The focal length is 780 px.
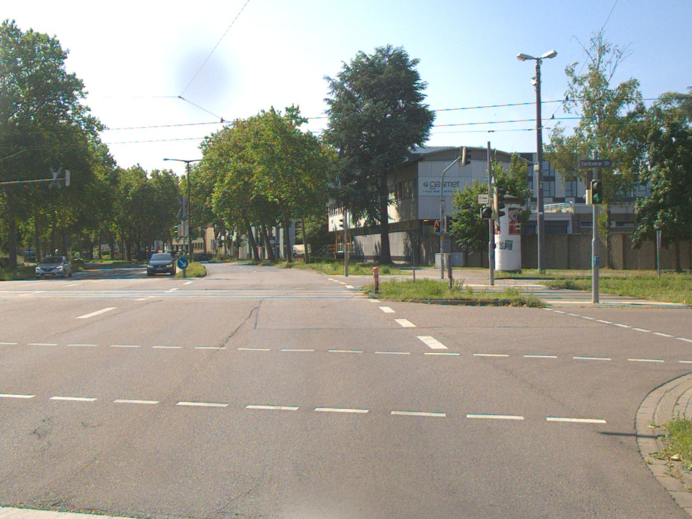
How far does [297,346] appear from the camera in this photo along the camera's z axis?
12.1 metres

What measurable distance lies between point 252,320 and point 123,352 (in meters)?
4.88

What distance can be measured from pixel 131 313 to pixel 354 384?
1105 centimetres

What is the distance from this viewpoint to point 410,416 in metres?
7.07

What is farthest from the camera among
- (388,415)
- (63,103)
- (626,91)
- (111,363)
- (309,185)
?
(309,185)

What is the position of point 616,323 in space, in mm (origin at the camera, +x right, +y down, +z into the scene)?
(5187, 1179, 15094)

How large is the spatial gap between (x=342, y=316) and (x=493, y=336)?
4574 millimetres

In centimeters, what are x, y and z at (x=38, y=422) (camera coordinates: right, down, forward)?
(-269, 136, 689)

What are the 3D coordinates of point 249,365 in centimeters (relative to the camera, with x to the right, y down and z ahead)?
(-125, 130, 1021)

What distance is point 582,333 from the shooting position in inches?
540

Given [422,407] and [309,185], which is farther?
[309,185]

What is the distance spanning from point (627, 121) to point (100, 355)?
43.4 m

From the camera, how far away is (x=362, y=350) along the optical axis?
37.9 ft

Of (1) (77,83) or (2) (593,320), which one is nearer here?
(2) (593,320)

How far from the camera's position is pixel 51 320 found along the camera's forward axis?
55.4 ft

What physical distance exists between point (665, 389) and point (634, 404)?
1.14m

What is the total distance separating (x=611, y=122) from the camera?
1885 inches

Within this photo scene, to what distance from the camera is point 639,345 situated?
12164 mm

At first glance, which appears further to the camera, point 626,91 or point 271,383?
point 626,91

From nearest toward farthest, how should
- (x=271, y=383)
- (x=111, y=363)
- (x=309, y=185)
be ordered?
1. (x=271, y=383)
2. (x=111, y=363)
3. (x=309, y=185)

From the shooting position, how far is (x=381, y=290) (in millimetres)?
26078

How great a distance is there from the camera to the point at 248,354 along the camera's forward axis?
11.3 meters

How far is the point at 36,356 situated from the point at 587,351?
783 centimetres
